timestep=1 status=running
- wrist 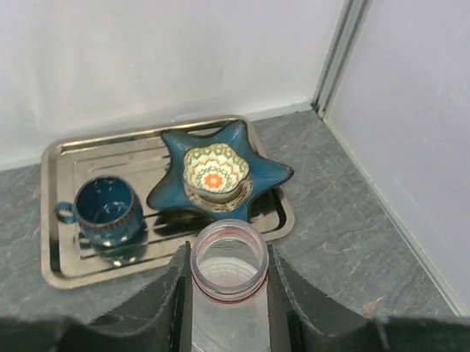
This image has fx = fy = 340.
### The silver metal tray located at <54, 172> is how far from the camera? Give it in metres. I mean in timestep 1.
0.516 m

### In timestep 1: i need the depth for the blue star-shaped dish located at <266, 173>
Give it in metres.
0.506 m

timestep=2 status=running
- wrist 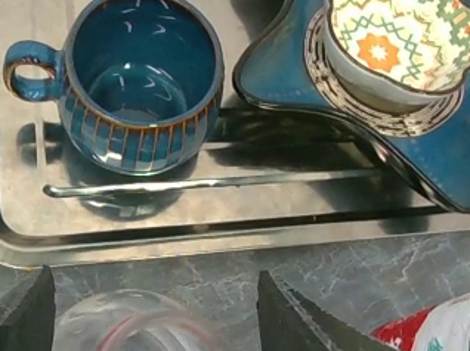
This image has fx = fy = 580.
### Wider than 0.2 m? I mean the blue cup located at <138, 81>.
no

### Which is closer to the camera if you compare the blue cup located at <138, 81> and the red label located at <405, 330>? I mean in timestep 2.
the red label

